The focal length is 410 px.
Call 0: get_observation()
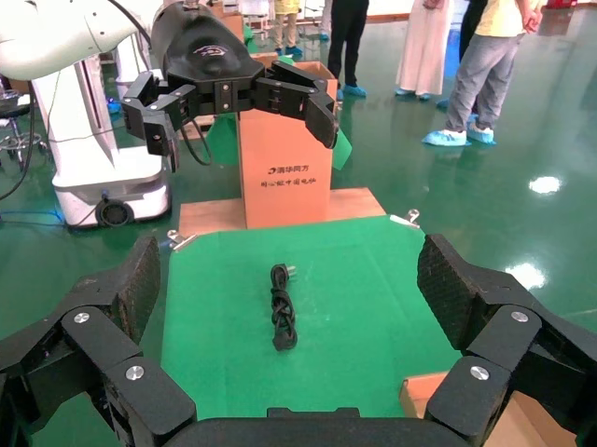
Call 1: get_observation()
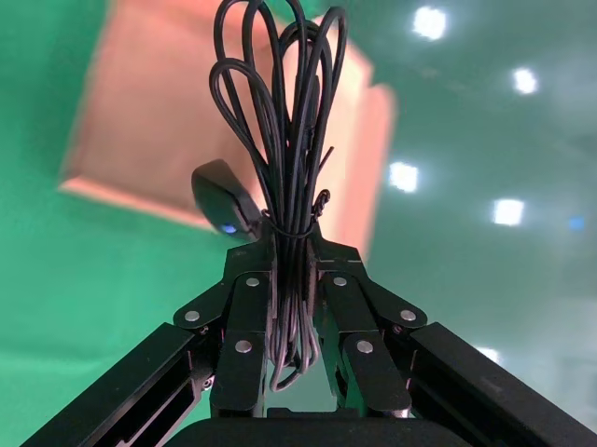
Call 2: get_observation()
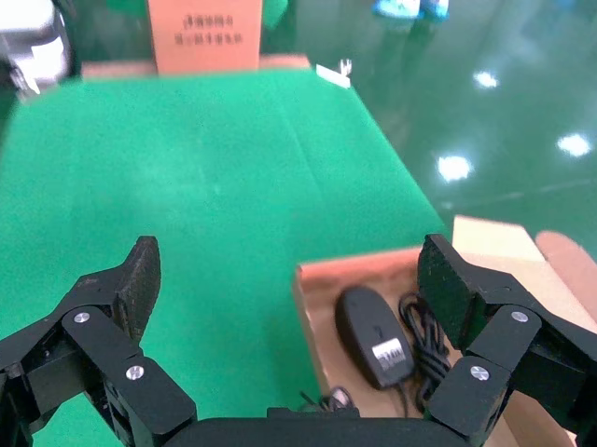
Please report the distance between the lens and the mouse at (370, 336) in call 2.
0.39 m.
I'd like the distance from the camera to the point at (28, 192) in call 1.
0.34 m.
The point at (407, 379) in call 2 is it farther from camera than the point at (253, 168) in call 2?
No.
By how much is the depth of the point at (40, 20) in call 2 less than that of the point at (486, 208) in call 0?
0.76 m.
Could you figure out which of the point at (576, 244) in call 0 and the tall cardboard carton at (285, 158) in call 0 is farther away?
The point at (576, 244) in call 0.
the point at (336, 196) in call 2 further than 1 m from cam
No.
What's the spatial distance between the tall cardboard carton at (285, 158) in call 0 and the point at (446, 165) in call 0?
1.48 m.
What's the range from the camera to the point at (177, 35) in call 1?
0.41 m.
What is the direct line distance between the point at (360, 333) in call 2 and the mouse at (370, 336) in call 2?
0.01 m.
